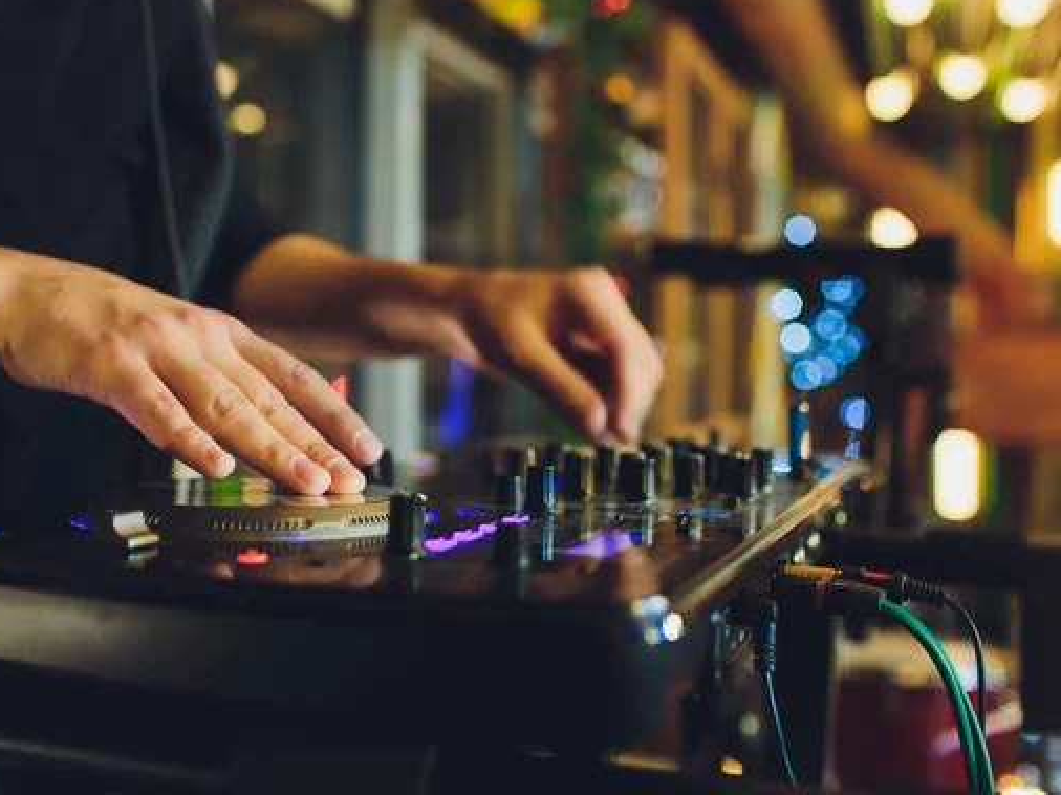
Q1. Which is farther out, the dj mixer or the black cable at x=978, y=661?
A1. The black cable

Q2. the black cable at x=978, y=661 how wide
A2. ~0.6 cm

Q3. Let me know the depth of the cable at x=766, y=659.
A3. ~87.8 cm

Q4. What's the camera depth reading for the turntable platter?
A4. ~82.5 cm

